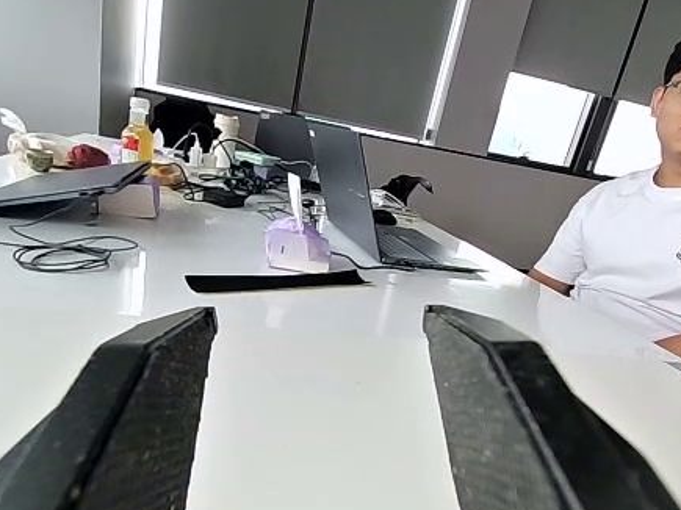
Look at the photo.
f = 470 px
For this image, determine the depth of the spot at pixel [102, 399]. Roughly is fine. 61 millimetres
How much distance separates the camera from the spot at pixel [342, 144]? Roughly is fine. 888 millimetres
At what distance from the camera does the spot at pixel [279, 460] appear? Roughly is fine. 307 millimetres
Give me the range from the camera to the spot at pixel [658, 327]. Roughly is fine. 958 millimetres
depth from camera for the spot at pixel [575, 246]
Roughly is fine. 1124 millimetres
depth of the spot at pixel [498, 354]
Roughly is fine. 71 millimetres
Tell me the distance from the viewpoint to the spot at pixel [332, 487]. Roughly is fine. 296 millimetres
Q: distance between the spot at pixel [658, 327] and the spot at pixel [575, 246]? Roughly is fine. 244 millimetres
